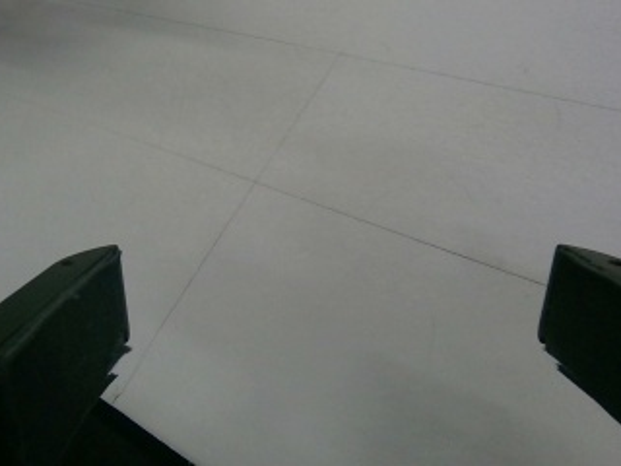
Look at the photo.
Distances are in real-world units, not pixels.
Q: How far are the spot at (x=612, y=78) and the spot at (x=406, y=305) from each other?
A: Around 0.148 meters.
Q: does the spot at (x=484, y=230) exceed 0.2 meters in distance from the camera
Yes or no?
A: No.
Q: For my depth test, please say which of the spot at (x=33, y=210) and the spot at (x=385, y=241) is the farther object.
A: The spot at (x=33, y=210).
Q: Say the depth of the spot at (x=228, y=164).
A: Around 0.208 meters.
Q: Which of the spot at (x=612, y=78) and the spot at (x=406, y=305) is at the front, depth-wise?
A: The spot at (x=406, y=305).
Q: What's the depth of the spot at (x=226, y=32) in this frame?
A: Around 0.258 meters.
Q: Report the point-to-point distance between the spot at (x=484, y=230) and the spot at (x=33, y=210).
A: Around 0.215 meters.
